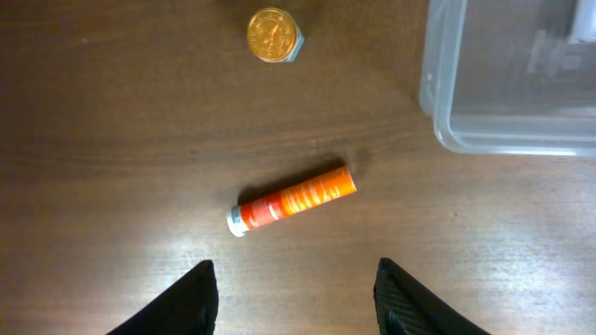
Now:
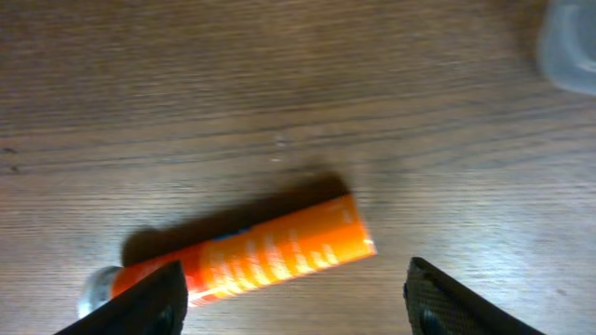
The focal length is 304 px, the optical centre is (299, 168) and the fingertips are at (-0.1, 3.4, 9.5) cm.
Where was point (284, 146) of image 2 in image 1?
[316, 145]
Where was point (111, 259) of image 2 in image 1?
[233, 202]
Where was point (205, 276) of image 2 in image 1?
[284, 203]
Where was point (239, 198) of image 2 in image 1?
[295, 170]
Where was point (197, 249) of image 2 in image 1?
[279, 193]
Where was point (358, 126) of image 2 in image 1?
[348, 135]
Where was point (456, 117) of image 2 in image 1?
[391, 130]
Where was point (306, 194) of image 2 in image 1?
[326, 167]
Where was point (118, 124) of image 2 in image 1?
[242, 138]
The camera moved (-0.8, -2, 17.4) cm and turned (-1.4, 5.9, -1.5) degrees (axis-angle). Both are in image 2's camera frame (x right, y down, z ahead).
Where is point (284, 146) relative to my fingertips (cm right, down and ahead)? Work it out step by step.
Match in image 1: (316, 145)
Lens distortion: small
Corrected for the turn = (316, 145) rotated by (1.4, -5.9, 1.5) degrees = (285, 138)
Parallax in y = 138 - 146 = -8 px, too small to triangulate
Depth by eye ≈ 13.9 cm
Right of the camera = (x - centre x) × depth / focal length = (284 - 299) × 13.9 / 304 = -0.7 cm
Down from the camera = (y - centre y) × depth / focal length = (146 - 168) × 13.9 / 304 = -1.0 cm
Offset = (right, down, depth) - fingertips = (-0.7, -1.0, 13.9) - (-0.1, 3.4, 9.5) = (-0.6, -4.4, 4.4) cm
Between the fingers? no
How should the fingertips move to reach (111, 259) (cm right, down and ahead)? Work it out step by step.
Match in image 1: (233, 202)
Lens distortion: small
Corrected for the turn = (233, 202) rotated by (1.4, -5.9, 1.5) degrees = (199, 193)
Parallax in x = 199 - 111 = 88 px
Pixels from centre = 199 - 299 = -100 px
Depth = (focal length × move right - pixels from centre × move ahead) / parallax = (304 × (-0.8) - (-100) × 17.4) / 88 = (-243.2 - (-1740)) / 88 = 1496.8 / 88 = 17.0 cm
Right of the camera ≈ -10.7 cm
Down from the camera ≈ 5.2 cm
Offset = (right, down, depth) - fingertips = (-10.7, 5.2, 17.0) - (-0.1, 3.4, 9.5) = (-10.6, 1.8, 7.5) cm
Between the fingers? no
